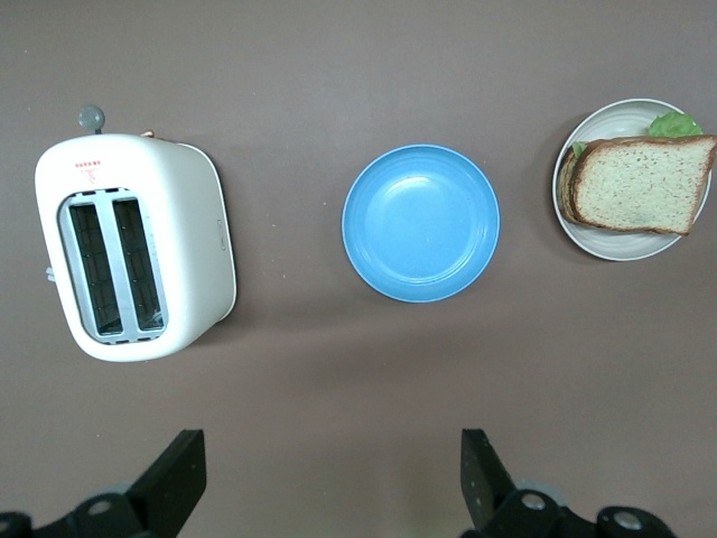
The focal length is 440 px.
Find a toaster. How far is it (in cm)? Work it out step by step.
Pixel: (130, 204)
Edges: (117, 133), (159, 357)
Apparent size = sqrt((159 - 117)^2 + (357 - 133)^2) = 228 px
Physical size: about 21.7 cm
Depth = focal length * physical size / apparent size = 440 * 21.7 / 228 = 41.9 cm
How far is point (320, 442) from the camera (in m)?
0.626
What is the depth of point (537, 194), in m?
0.566
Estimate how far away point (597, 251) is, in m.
0.562
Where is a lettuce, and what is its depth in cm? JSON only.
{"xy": [676, 123], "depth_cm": 52.7}
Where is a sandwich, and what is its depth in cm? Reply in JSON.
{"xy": [629, 184], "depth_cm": 50.6}
